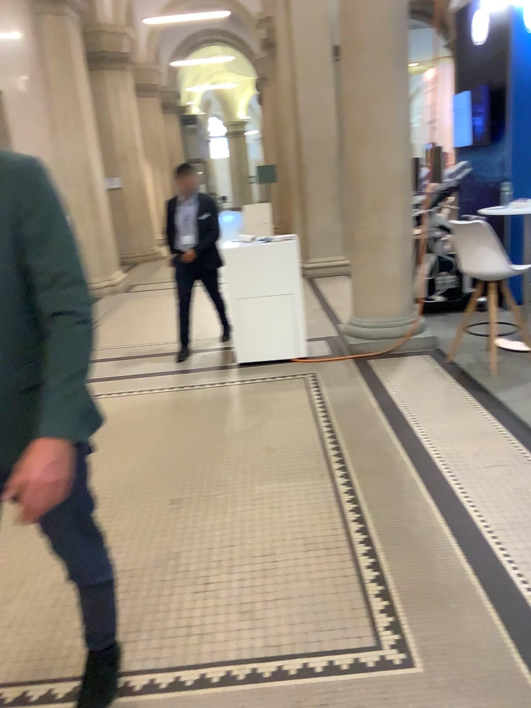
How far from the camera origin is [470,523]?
8.09ft

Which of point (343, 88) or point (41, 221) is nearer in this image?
point (41, 221)

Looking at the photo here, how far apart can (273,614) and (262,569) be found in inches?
10.0

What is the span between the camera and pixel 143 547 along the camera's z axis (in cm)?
252

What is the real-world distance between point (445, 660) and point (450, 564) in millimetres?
467

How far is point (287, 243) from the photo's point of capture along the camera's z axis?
4703 millimetres

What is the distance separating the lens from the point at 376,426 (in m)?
3.50

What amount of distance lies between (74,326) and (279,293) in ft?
11.6

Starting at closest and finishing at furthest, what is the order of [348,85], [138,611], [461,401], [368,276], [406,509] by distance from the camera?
1. [138,611]
2. [406,509]
3. [461,401]
4. [348,85]
5. [368,276]

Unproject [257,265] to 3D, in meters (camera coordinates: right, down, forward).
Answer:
(-0.07, -0.69, 4.70)

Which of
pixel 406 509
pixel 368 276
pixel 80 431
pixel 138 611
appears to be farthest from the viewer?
pixel 368 276

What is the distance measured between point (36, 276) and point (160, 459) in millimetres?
2169

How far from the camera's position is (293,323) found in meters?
4.86

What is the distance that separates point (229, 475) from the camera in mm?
3084

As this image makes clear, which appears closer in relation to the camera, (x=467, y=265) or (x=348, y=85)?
(x=467, y=265)

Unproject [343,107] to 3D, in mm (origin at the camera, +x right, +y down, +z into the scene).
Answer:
(592, -1893, 4562)

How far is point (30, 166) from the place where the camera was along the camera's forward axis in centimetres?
133

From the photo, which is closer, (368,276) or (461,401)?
(461,401)

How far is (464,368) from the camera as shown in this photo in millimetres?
4320

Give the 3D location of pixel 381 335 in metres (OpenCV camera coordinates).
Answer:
(0.97, -0.15, 4.97)

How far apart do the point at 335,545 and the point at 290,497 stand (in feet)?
1.43

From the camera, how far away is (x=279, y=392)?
422 centimetres

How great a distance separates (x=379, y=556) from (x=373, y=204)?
308 cm
